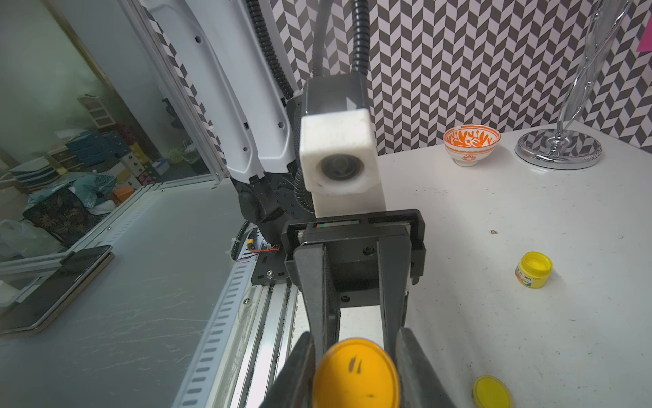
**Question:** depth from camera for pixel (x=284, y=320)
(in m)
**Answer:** Roughly 0.324 m from the viewpoint.

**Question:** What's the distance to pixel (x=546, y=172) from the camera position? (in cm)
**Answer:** Depth: 48.2 cm.

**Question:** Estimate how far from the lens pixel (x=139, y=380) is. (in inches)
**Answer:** 11.4 in from the camera.

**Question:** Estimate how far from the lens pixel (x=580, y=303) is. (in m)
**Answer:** I'd estimate 0.282 m.

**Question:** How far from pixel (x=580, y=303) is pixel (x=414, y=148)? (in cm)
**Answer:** 47.9 cm or so.

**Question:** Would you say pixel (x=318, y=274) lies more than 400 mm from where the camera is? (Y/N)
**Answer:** N.

